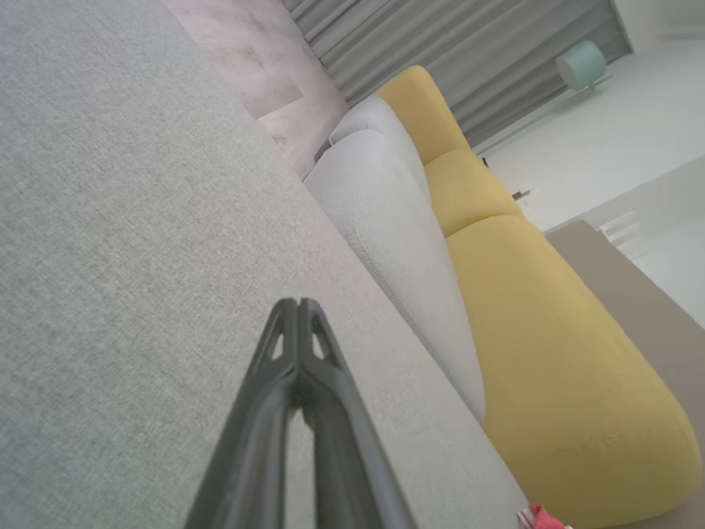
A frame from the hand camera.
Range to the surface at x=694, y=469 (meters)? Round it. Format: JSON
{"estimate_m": 0.8}
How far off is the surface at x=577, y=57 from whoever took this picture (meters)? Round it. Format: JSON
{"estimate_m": 2.8}
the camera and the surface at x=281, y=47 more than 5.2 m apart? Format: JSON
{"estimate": false}
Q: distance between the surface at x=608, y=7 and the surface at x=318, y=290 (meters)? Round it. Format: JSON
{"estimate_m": 3.9}
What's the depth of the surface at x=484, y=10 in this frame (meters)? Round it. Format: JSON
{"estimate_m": 3.2}
